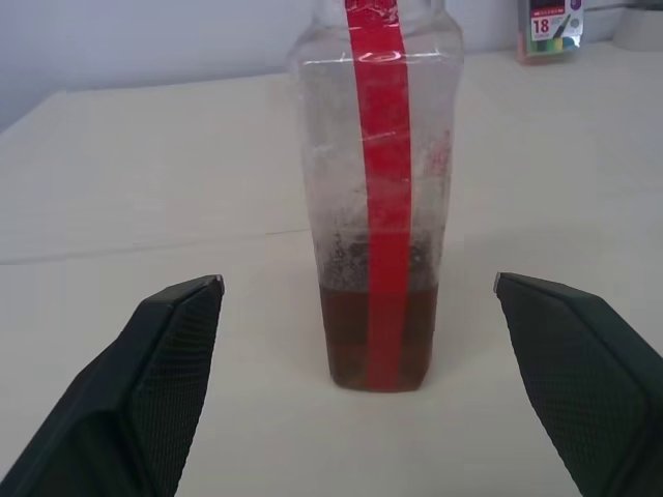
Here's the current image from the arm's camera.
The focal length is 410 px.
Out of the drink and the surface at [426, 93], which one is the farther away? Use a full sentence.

Given the drink and the surface at [426, 93], the farther one from the lens is the drink.

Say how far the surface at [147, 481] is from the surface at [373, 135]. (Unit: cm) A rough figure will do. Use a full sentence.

Measured point to point, the surface at [147, 481] and the surface at [373, 135] are 10cm apart.

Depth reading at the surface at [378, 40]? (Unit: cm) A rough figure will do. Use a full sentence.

The distance between the lens and the surface at [378, 40] is 11cm.

